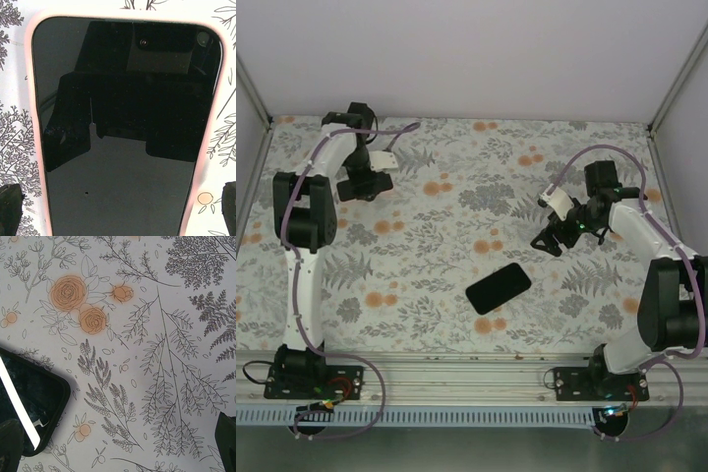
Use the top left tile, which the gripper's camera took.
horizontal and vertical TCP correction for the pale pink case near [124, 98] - Right by 0.00 meters; up by 0.04 meters.
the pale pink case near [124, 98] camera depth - 0.09 meters.
